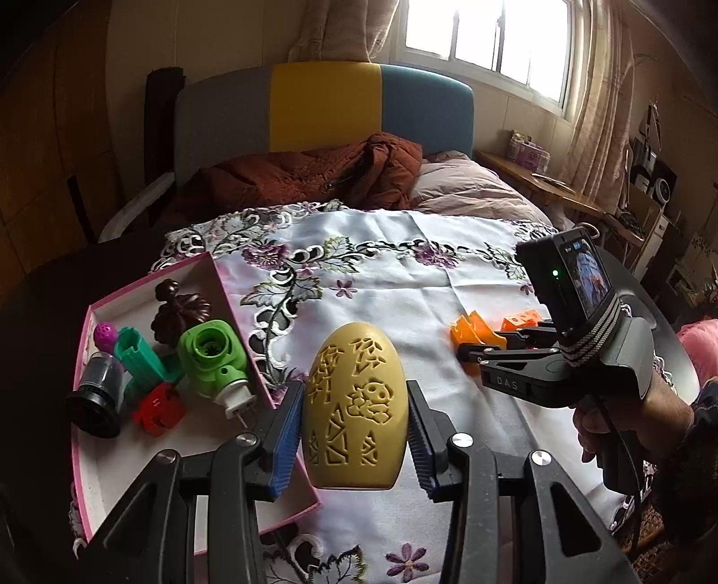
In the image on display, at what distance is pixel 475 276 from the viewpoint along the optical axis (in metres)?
0.356

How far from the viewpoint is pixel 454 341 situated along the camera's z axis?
0.866 ft

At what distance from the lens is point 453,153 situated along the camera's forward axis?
0.832m

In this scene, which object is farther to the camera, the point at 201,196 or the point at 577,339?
the point at 201,196

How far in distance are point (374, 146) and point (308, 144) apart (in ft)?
0.918

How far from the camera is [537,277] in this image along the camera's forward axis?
0.449 ft

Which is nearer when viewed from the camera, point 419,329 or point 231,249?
point 419,329

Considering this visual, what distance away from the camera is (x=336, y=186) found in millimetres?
647

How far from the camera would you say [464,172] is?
660 mm

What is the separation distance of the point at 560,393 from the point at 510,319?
161 millimetres

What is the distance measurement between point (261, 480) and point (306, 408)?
0.140 ft

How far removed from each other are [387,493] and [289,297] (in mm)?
224

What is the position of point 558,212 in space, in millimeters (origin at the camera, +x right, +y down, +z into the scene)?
(870, -428, 873)

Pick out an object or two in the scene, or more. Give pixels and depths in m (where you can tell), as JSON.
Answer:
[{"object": "pink box", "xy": [233, 309]}, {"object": "black cylinder", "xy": [95, 396]}, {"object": "green toy", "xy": [213, 360], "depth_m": 0.178}, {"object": "brown jacket", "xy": [314, 175], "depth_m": 0.648}]

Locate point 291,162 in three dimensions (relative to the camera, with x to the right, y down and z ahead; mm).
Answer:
(-180, -444, 712)

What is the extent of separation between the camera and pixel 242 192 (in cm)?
59.0

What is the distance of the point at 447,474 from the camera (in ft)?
0.214

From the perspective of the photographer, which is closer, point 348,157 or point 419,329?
point 419,329
